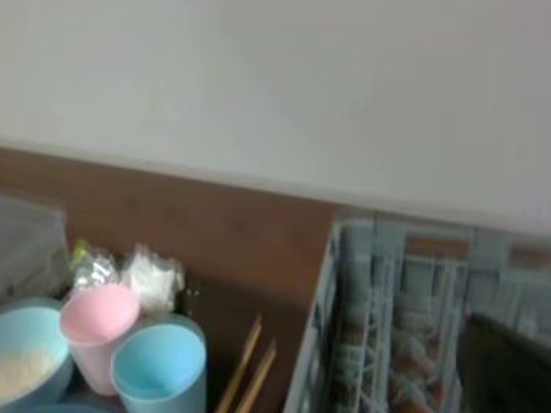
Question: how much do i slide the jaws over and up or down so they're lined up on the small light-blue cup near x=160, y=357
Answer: 5.5 cm to the left; 23.8 cm down

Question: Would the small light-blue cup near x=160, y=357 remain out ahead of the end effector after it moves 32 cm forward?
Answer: nope

